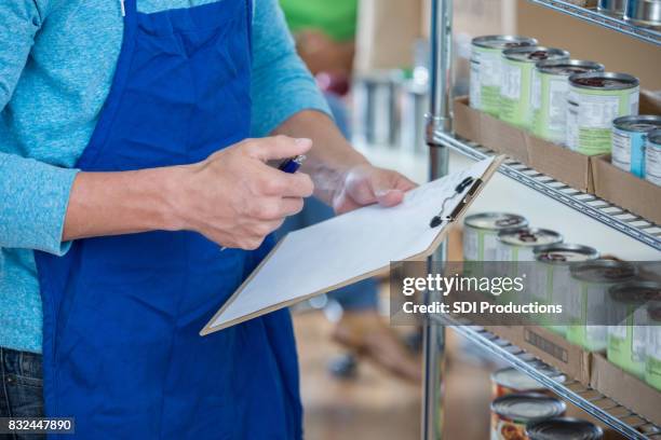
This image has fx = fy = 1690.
> Say the depth of the can with green label seen at (x=556, y=276).
A. 2.9 meters
B. 0.8 meters
C. 1.3 meters
D. 1.9 meters
D
> dist the can with white label seen at (x=630, y=324) to the blue pen seen at (x=286, y=168)?
A. 0.7 meters
B. 0.4 meters
B
> Give the depth of the can with white label seen at (x=630, y=324) relative to the camera.
A. 1.8 meters
B. 1.3 meters
C. 2.6 meters
D. 0.9 meters
A
> Judge whether the canned good seen at (x=593, y=300) lies more than 1 meter away from the camera.
A. Yes
B. No
A
